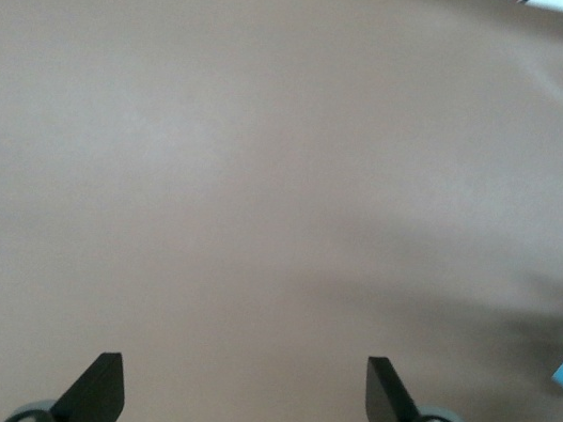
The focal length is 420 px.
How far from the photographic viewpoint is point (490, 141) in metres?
0.608

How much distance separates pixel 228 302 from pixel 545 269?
476mm

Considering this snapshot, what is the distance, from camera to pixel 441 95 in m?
0.602

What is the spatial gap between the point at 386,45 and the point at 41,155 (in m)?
0.520

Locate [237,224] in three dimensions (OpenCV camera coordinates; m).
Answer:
(-0.064, 0.021, 0.604)

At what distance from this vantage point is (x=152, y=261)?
60.3 cm

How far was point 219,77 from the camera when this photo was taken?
0.592 meters

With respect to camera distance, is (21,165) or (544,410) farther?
(544,410)

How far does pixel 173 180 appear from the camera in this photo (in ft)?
1.959

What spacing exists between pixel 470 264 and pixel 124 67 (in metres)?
0.579

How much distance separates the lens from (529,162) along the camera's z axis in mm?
611

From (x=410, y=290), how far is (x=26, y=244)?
57.4cm

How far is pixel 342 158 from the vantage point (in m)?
0.603

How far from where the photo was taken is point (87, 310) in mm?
605

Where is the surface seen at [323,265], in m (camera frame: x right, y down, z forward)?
(0.061, 0.081, 0.611)

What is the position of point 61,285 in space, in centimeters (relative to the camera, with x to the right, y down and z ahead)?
(-32.7, 11.1, 60.2)

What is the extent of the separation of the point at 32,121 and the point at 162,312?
0.335 metres

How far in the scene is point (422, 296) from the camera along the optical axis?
2.026 feet

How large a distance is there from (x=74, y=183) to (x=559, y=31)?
2.393 ft
